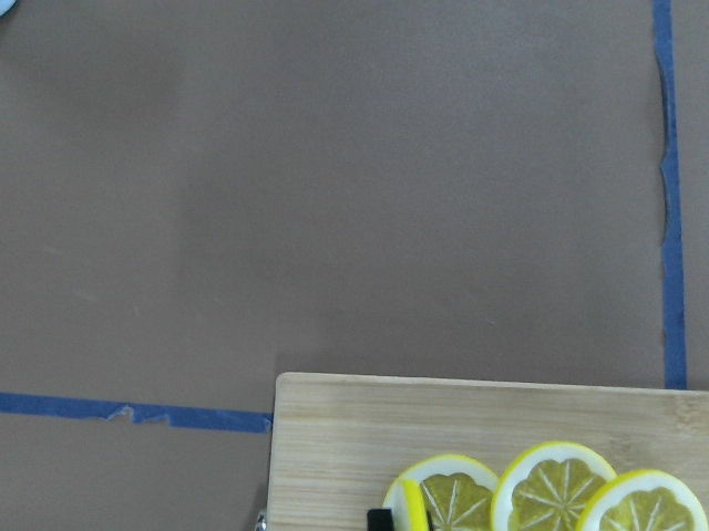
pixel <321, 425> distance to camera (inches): 9
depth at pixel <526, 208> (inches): 11
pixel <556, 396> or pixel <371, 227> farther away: pixel <371, 227>
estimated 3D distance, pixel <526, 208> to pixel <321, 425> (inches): 6
